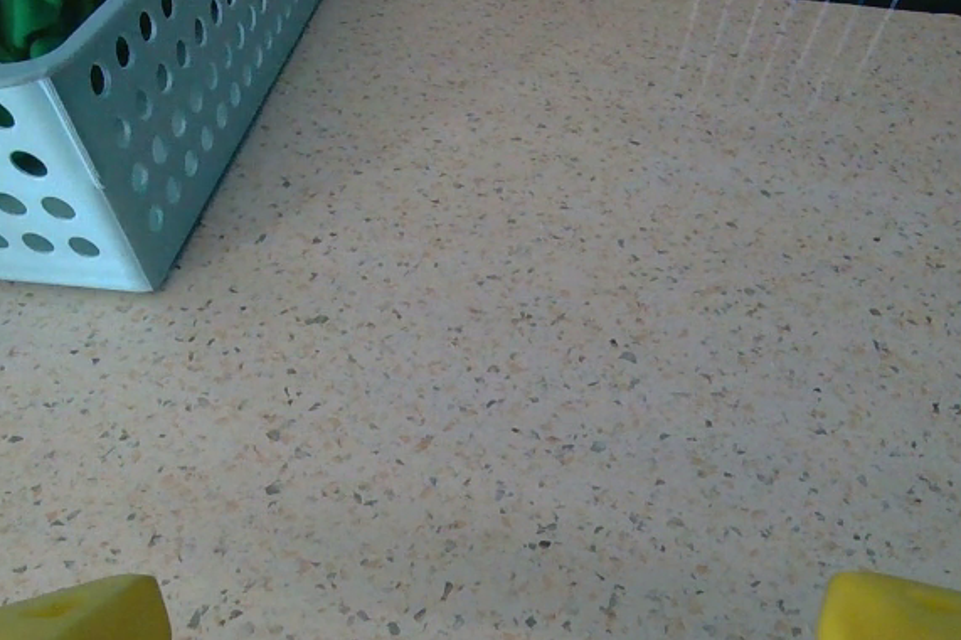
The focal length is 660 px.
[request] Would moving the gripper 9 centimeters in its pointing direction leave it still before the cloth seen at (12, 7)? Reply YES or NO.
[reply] YES
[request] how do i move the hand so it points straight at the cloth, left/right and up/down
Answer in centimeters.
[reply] 16.3 centimeters to the left and 8.3 centimeters up
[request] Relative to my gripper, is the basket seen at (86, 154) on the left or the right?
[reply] Left
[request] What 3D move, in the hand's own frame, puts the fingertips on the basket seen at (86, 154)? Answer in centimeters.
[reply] 10.5 centimeters to the left, 4.6 centimeters up and 10.9 centimeters forward
